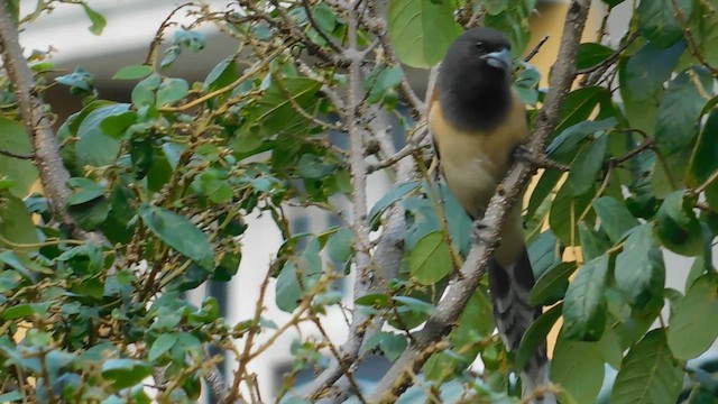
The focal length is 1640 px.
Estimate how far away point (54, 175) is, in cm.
158.6
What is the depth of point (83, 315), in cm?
145.5
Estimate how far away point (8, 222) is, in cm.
156.2
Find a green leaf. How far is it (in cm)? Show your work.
Location: (681, 110)
Edges: (664, 153), (697, 69)
Apparent span = sqrt((697 - 664)^2 + (153 - 69)^2) = 90 px
Actual span: about 8.0 cm
Distance from the camera = focal length * actual span / apparent span = 1640 * 8.0 / 90 = 145.8 cm
